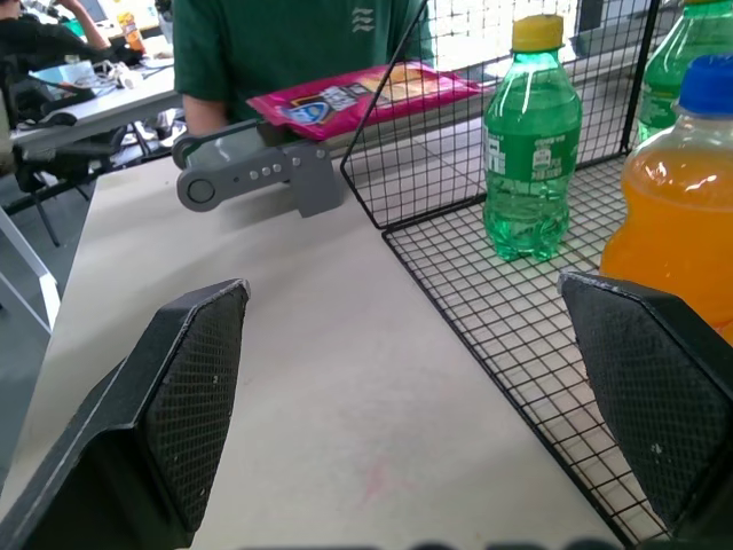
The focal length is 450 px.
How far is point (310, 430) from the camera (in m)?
0.254
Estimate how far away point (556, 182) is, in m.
0.309
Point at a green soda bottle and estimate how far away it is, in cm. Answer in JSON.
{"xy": [533, 117], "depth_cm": 28.7}
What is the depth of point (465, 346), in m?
0.286
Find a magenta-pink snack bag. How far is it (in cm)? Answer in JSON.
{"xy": [322, 109], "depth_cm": 44.8}
